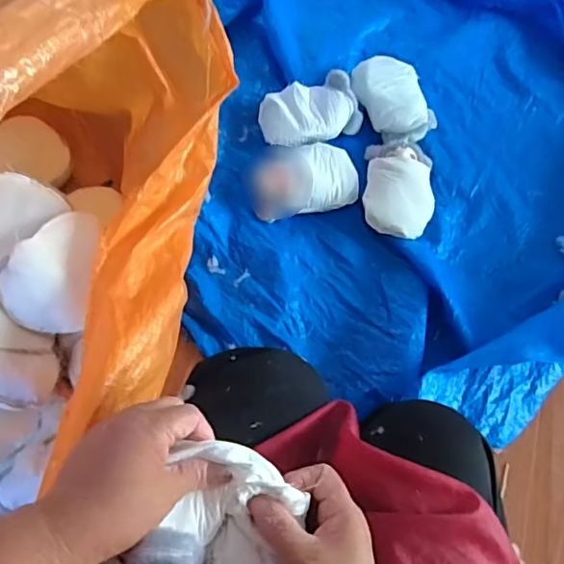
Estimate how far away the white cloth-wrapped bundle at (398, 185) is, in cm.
95.2
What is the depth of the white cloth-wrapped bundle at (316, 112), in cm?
100.9
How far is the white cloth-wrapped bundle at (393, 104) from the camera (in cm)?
102.6
